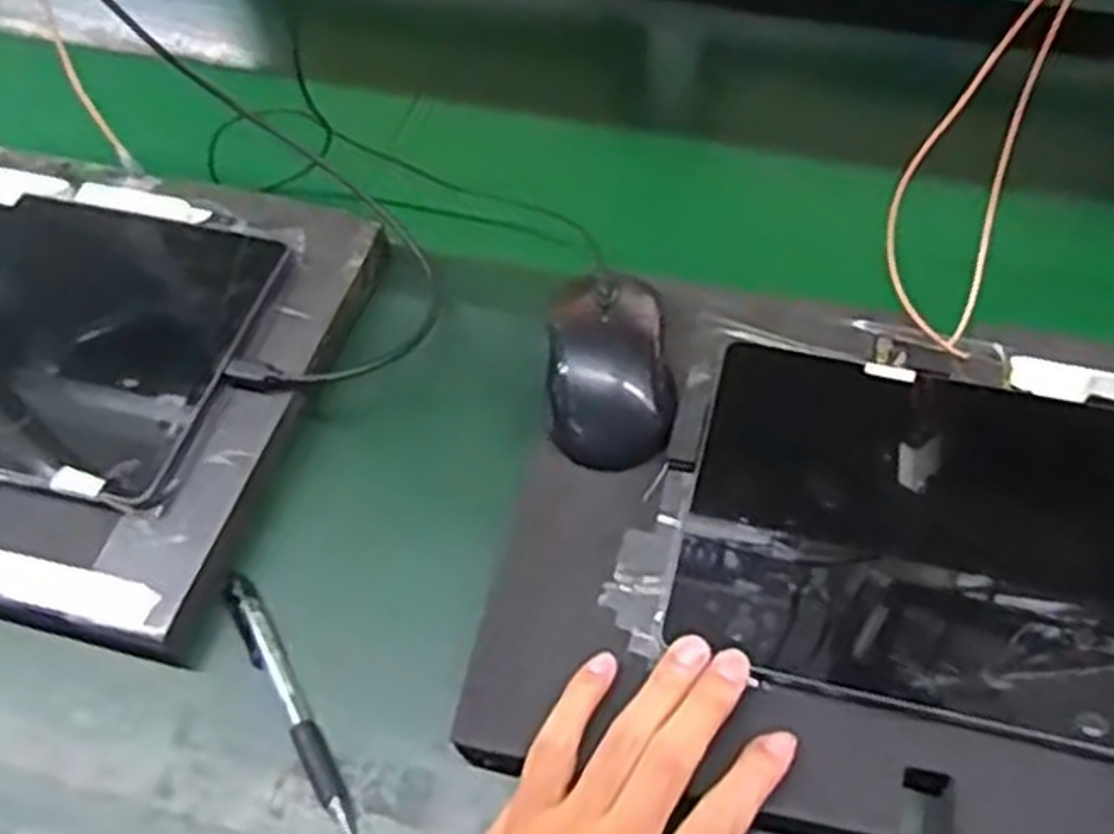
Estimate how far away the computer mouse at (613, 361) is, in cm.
52.5
